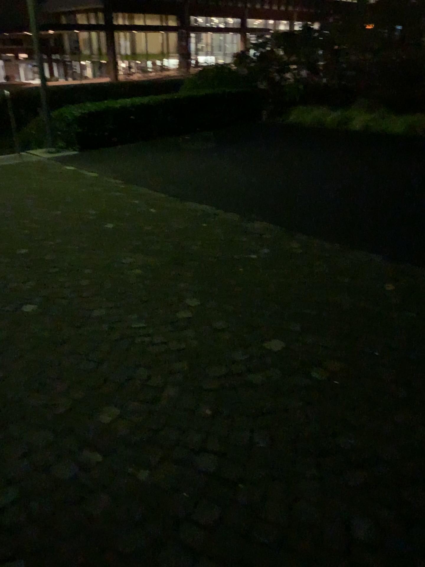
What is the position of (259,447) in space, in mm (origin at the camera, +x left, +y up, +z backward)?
(-184, -661, -1836)

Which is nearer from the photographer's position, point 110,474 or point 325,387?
point 110,474

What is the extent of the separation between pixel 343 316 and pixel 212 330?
2.51 ft

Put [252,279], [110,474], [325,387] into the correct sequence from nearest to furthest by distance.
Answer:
[110,474], [325,387], [252,279]

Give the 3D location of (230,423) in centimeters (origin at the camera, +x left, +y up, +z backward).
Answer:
(-8, -60, -196)

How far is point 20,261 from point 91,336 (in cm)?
137

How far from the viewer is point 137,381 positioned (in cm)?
223

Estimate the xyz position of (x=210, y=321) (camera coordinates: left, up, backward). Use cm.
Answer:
(1, -25, -270)

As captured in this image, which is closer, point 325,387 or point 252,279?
point 325,387

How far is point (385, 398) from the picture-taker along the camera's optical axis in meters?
2.06

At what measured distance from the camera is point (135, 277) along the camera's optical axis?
3271 millimetres

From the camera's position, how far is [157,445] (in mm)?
1865

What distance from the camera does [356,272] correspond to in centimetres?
328

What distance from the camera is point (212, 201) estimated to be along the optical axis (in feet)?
16.1

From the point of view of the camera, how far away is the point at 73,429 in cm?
194

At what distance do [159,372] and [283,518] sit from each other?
942 mm

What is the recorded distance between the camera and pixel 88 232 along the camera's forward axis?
13.6ft

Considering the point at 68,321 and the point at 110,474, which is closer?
the point at 110,474

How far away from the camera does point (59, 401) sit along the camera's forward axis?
2.11 metres

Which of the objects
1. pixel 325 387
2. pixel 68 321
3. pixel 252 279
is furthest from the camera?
pixel 252 279

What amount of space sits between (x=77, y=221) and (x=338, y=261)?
8.02 feet

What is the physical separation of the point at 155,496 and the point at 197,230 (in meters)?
2.75

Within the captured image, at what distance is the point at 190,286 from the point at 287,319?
2.41 ft
